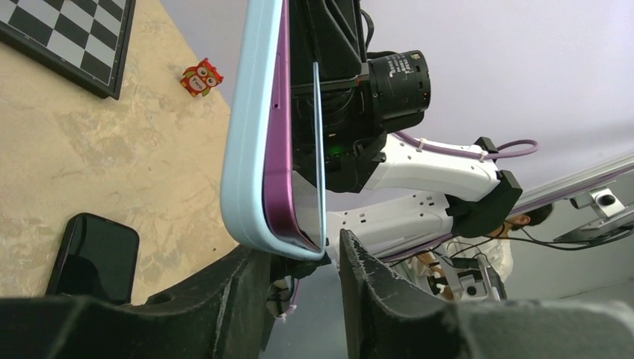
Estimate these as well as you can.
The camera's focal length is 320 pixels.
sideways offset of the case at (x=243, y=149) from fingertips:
1 cm to the left
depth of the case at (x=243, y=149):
8 cm
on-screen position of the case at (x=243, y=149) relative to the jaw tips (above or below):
above
